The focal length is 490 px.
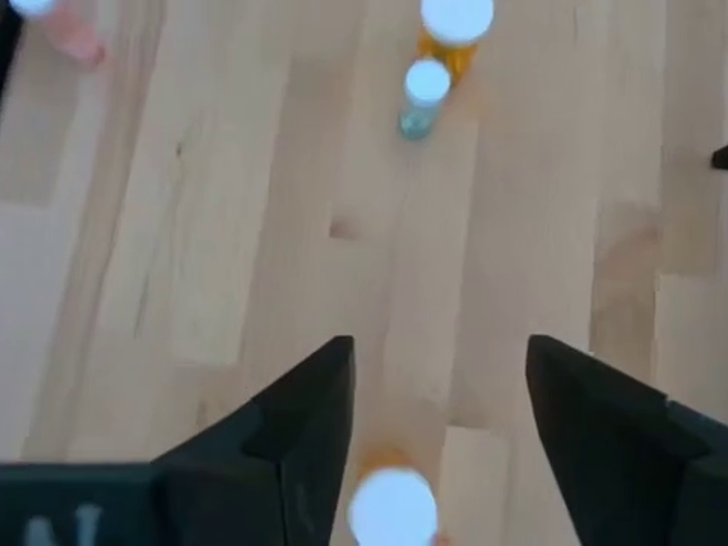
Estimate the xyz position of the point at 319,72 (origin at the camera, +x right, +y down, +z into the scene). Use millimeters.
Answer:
(-32, -146, 357)

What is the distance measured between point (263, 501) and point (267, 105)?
1.101ft

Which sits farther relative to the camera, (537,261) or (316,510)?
(537,261)

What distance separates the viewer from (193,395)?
1.060ft

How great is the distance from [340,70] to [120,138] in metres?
0.16

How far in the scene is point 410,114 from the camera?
32.1 centimetres

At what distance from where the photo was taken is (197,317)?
0.33 meters

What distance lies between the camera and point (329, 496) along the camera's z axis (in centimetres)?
8.5

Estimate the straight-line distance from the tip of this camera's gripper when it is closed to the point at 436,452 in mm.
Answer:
236

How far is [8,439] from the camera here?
1.043ft

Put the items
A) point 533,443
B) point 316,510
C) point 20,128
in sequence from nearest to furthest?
point 316,510, point 533,443, point 20,128

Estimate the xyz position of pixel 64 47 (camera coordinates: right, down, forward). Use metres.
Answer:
(-0.199, -0.150, 0.334)

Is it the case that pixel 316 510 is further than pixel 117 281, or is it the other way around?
pixel 117 281

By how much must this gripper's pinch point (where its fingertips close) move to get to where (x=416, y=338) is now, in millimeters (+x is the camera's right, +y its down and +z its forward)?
(19, 27, 222)

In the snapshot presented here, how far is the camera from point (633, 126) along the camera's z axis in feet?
1.17

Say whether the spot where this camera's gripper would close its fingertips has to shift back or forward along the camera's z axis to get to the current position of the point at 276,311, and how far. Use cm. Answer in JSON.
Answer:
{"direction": "forward", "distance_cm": 22.3}

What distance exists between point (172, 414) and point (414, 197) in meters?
0.22

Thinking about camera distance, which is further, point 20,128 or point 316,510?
point 20,128

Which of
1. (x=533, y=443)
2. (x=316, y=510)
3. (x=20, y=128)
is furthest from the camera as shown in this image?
(x=20, y=128)

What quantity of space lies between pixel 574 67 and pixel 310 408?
1.244 ft

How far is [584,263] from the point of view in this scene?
1.114ft

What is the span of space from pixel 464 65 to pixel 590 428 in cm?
31.2

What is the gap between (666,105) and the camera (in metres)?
0.36

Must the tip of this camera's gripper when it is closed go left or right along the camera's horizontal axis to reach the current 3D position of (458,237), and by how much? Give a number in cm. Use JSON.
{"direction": "right", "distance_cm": 5.0}

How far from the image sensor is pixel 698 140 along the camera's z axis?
1.164 feet

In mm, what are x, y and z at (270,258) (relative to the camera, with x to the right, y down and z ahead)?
(-63, -10, 337)

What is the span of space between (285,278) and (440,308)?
0.11 m
